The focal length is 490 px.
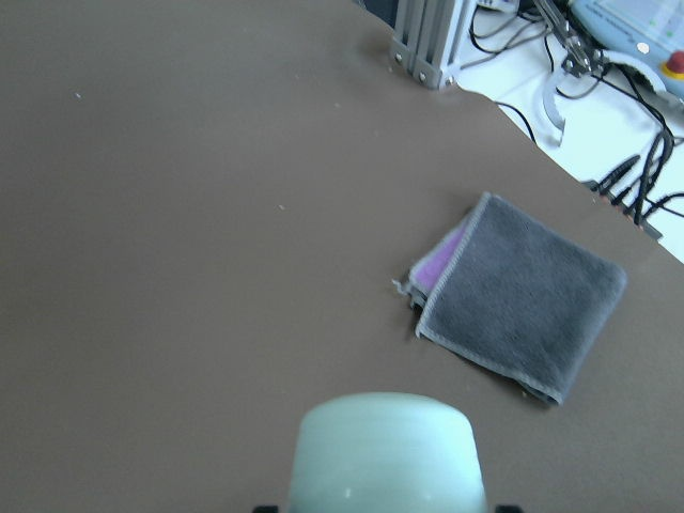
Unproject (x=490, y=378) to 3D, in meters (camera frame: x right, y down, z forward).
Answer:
(0.100, 0.084, 0.337)

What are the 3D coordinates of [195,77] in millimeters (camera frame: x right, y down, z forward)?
(-143, -172, 478)

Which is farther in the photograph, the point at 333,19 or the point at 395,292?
the point at 333,19

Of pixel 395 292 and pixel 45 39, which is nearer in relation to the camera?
pixel 395 292

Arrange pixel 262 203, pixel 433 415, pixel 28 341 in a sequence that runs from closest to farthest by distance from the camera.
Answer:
pixel 433 415 < pixel 28 341 < pixel 262 203

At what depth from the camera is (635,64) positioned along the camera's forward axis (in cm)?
61.9

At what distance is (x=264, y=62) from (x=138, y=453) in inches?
14.55

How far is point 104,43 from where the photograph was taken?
0.50m

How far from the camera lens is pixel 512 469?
1.008 feet

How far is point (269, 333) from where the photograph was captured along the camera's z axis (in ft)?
1.14

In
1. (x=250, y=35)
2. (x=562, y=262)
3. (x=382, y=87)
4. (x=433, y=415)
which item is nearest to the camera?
(x=433, y=415)

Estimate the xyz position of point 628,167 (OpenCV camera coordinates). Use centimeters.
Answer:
(28.0, -8.6, 48.4)

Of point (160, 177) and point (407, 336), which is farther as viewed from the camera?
point (160, 177)

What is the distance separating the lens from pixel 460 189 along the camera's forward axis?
419 mm

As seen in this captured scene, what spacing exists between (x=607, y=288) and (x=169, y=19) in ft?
1.62

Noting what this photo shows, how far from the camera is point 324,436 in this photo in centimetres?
15.1

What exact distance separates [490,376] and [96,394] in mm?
261

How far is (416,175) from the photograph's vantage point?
1.393 ft

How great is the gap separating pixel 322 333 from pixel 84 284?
0.583 feet

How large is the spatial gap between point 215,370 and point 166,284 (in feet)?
0.25

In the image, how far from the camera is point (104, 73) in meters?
0.48

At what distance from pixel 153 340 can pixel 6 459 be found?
0.11 metres

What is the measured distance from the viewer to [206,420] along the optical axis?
0.32 meters
